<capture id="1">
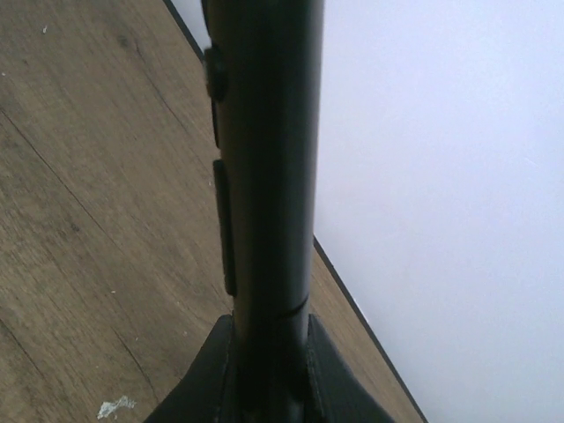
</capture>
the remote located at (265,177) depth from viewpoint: 52 mm.
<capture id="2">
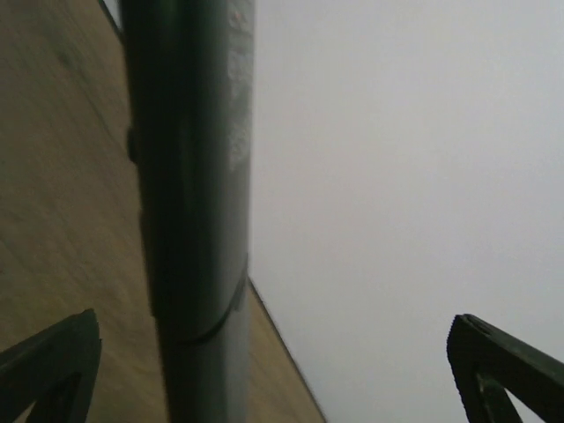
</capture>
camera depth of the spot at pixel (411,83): 364 mm.
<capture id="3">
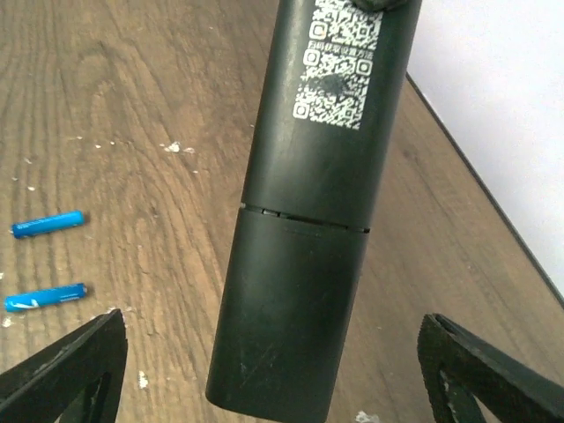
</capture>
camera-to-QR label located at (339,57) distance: 96 mm.
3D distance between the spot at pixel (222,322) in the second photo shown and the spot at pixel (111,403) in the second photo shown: 225 mm.
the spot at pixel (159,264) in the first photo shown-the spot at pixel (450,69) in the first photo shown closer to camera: The spot at pixel (159,264) in the first photo shown.
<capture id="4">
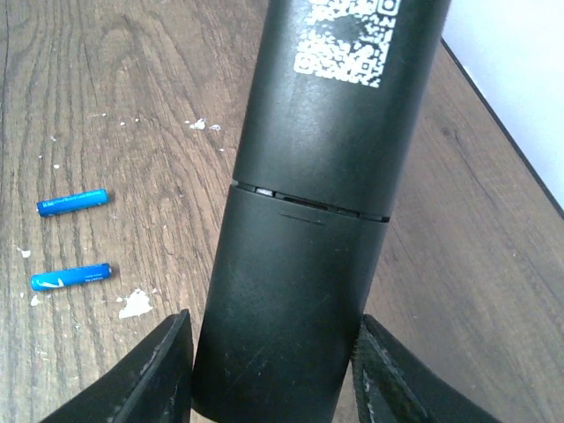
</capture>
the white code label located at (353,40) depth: 72 mm.
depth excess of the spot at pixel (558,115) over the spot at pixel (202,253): 155 mm.
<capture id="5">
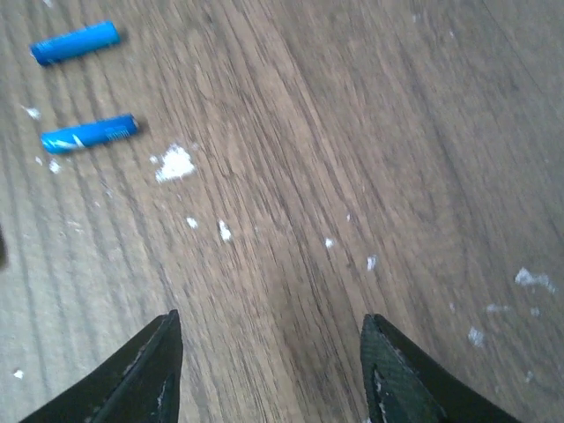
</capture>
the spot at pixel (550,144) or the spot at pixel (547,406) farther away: The spot at pixel (550,144).
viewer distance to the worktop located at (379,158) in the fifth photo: 189 mm.
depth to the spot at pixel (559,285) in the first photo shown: 391 mm.
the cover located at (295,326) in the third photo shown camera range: 103 mm.
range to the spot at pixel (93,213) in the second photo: 267 mm.
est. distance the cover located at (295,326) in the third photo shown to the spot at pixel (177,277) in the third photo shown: 179 mm.
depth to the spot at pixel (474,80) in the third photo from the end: 478 mm.
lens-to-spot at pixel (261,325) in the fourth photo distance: 81 mm.
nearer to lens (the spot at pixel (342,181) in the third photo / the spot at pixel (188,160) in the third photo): The spot at pixel (342,181) in the third photo.
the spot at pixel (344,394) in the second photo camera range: 549 mm.
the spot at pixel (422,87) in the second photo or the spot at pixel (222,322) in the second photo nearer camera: The spot at pixel (222,322) in the second photo.
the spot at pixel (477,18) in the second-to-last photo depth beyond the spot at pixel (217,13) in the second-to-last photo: 94 mm.
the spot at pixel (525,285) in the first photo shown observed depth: 408 mm.
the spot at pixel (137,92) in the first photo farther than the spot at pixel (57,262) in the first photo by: 97 mm.
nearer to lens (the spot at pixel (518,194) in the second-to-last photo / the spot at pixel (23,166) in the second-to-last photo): The spot at pixel (23,166) in the second-to-last photo.
